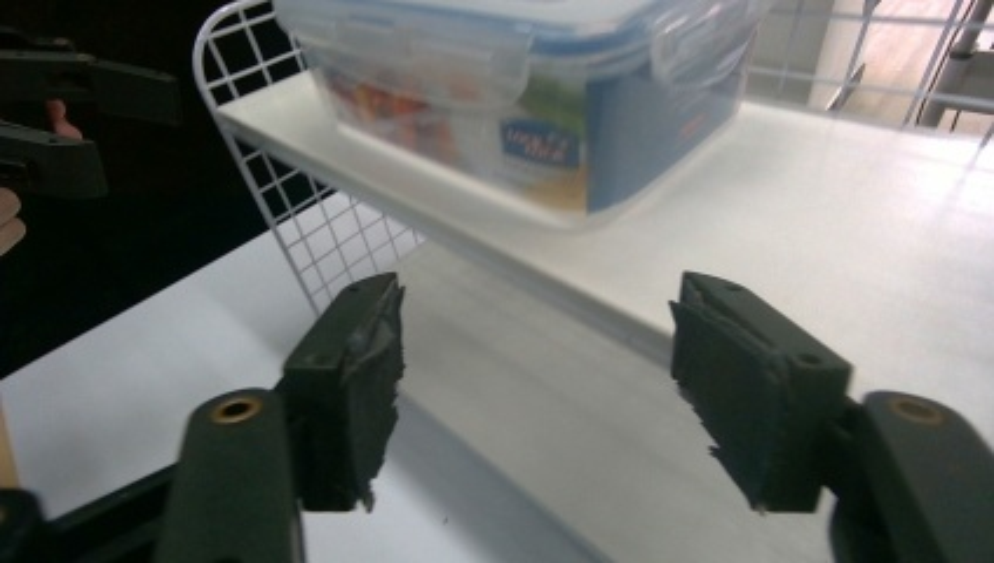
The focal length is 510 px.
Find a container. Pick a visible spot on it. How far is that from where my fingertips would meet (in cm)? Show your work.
Where the fingertips would meet: pixel (536, 310), depth ≈ 11.2 cm
Container: pixel (516, 95), depth ≈ 15.3 cm
Ahead = object depth - fingertip depth = 15.3 - 11.2 = 4.1 cm
Right of the fingertips ≈ -0.3 cm
Down from the fingertips ≈ -6.2 cm
Straight-line distance = sqrt(ahead^2 + right^2 + down^2) = sqrt(4.1^2 + (-0.3)^2 + (-6.2)^2) = 7.4 cm
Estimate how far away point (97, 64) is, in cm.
25.0
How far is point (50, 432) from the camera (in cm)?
40.8
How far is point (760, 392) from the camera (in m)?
0.07
